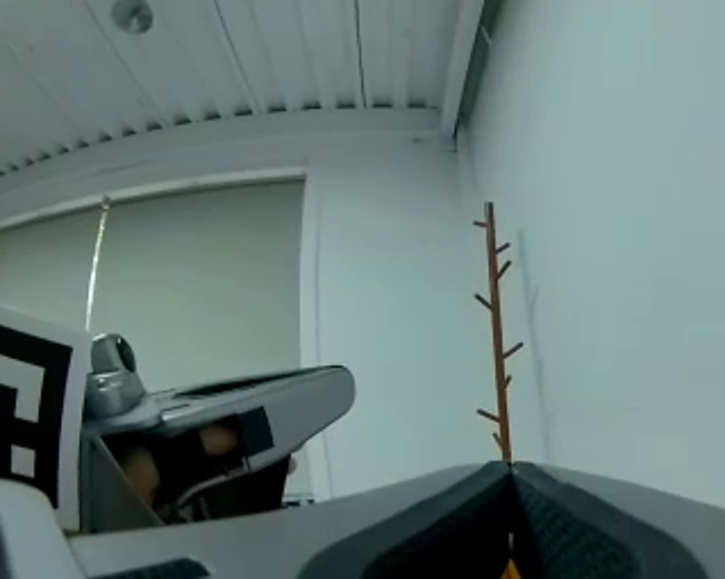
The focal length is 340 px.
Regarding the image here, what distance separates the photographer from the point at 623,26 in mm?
501

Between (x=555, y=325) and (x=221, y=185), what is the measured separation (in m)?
2.515

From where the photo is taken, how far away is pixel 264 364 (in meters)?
2.221

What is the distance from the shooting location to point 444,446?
68.98 inches

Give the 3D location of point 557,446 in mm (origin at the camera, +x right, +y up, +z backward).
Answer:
(620, -554, -974)

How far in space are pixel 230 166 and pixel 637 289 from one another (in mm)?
2640

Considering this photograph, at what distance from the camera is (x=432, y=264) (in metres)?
2.053

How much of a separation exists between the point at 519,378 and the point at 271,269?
5.606 feet

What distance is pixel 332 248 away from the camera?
2.190 m

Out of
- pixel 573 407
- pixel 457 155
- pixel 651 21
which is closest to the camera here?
pixel 651 21

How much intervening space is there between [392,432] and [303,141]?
1986 millimetres

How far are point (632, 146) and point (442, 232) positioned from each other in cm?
157.7

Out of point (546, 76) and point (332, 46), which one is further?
point (332, 46)

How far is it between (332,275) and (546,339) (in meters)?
1.366

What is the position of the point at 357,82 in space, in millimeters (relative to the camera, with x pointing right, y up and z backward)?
(-114, 1370, -2200)

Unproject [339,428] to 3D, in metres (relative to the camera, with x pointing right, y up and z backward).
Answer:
(-0.152, -0.741, -1.881)

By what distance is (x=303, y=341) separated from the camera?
2.056 metres

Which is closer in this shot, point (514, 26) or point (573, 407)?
point (573, 407)

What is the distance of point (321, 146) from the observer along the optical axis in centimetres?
243.6

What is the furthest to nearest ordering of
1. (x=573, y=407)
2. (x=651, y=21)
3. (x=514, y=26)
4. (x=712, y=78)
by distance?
(x=514, y=26), (x=573, y=407), (x=651, y=21), (x=712, y=78)

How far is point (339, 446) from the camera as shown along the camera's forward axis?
1.856 m

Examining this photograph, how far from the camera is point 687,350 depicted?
0.411 meters
